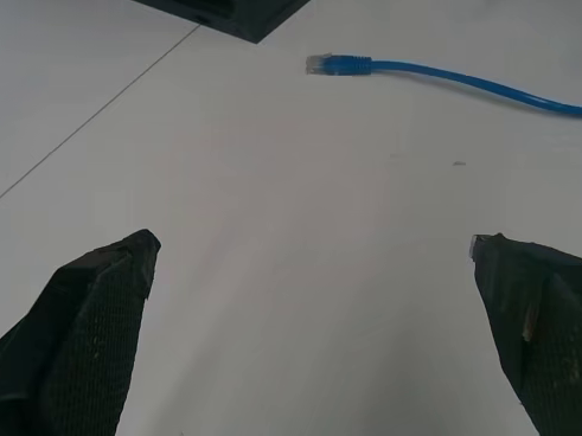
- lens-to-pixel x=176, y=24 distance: 36 centimeters
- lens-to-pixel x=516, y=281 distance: 8 centimeters
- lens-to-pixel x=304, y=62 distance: 31 centimeters
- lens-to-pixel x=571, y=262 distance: 8 centimeters
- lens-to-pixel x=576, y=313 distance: 7 centimeters
